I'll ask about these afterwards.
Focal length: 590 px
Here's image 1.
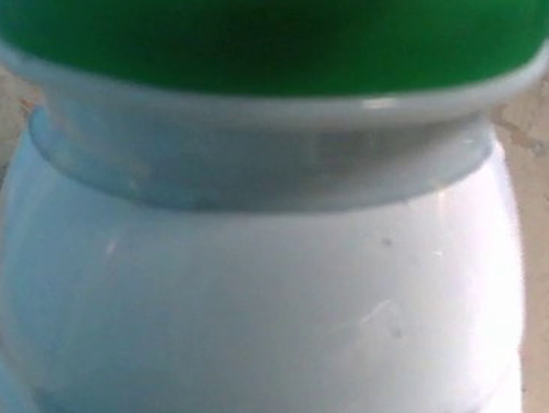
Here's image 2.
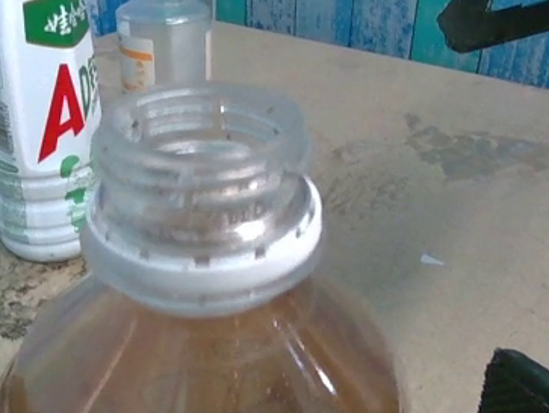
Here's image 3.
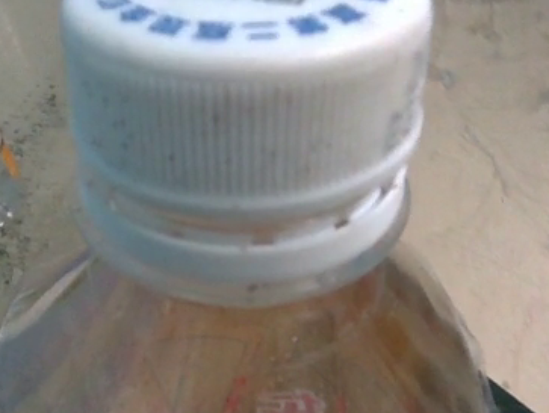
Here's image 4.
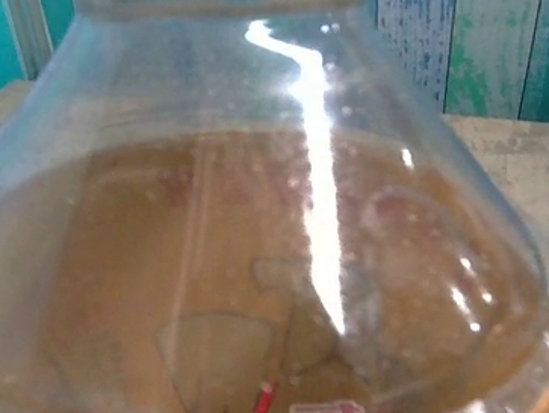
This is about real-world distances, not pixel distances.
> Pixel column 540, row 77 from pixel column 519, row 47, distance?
Somewhere around 0.042 metres.
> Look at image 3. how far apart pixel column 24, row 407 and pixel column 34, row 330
It comes to 0.010 metres.
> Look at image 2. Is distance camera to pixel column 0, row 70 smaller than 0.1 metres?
no
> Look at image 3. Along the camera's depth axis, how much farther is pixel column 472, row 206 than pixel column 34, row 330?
Around 0.295 metres deeper.
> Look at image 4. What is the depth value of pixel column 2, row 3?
Around 0.757 metres.
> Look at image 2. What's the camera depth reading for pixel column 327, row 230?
0.373 metres or so.
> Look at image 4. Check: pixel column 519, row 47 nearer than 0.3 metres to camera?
no
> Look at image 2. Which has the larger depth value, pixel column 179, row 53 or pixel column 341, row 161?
That would be pixel column 341, row 161.
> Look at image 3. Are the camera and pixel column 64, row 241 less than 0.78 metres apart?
yes
